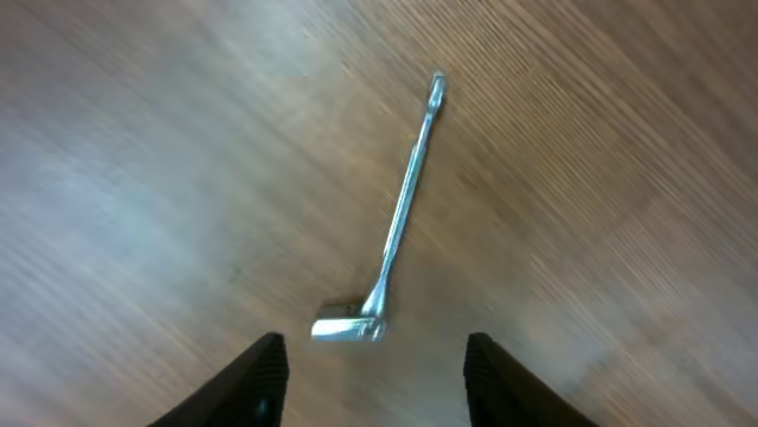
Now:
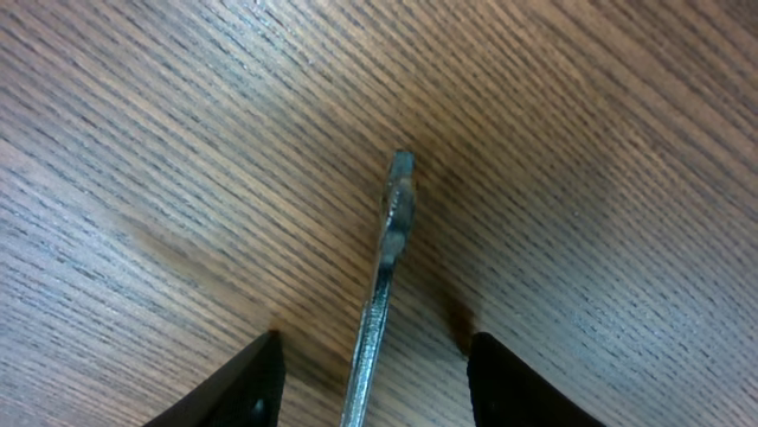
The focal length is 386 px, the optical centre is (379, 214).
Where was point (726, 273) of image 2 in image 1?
[605, 163]
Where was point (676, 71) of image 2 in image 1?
[574, 51]
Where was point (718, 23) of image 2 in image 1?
[592, 29]
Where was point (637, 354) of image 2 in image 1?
[558, 209]
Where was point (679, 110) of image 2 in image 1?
[576, 70]
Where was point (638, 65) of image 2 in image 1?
[555, 46]
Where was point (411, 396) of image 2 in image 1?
[431, 222]
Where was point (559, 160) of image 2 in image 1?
[515, 91]
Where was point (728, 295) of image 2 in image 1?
[607, 177]
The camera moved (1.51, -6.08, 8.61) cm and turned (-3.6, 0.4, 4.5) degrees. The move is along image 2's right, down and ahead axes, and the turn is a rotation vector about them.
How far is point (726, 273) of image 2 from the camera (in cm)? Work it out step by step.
Match in image 1: (605, 163)
Lens distortion: small
Without the rotation = (605, 163) rotated by (3.6, -0.4, -4.5) degrees = (598, 121)
Shift in y = 121 - 273 = -152 px
Pixels from centre = 121 - 214 = -93 px
Depth = (focal length × move down - pixels from centre × move ahead) / shift = (386 × (-6.08) - (-93) × 8.61) / (-152) = (-2346.88 - (-800.73)) / (-152) = -1546.15 / (-152) = 10.2 cm
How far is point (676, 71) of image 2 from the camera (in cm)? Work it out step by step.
Match in image 1: (574, 51)
Lens distortion: small
Without the rotation = (574, 51) rotated by (3.6, -0.4, -4.5) degrees = (562, 7)
Shift in x = 562 - 676 = -114 px
Pixels from centre = 562 - 379 = 183 px
Depth = (focal length × move right - pixels from centre × move ahead) / shift = (386 × 1.51 - 183 × 8.61) / (-114) = (582.86 - 1575.63) / (-114) = -992.77 / (-114) = 8.7 cm
